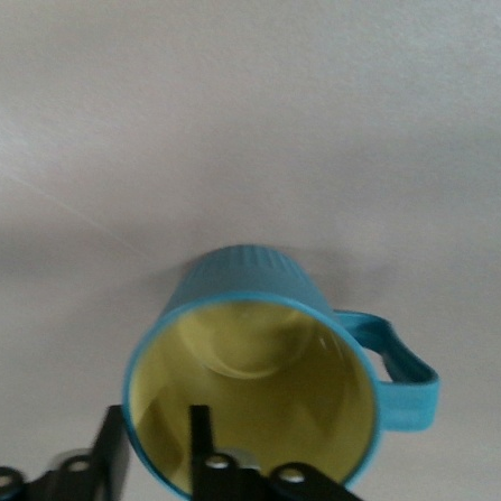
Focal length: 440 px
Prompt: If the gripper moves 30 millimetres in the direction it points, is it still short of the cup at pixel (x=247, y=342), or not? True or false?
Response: True.

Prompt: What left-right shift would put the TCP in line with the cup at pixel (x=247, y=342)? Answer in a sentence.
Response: Compared with the fingertips, the cup at pixel (x=247, y=342) sits off to the side by 1.7 inches to the right.

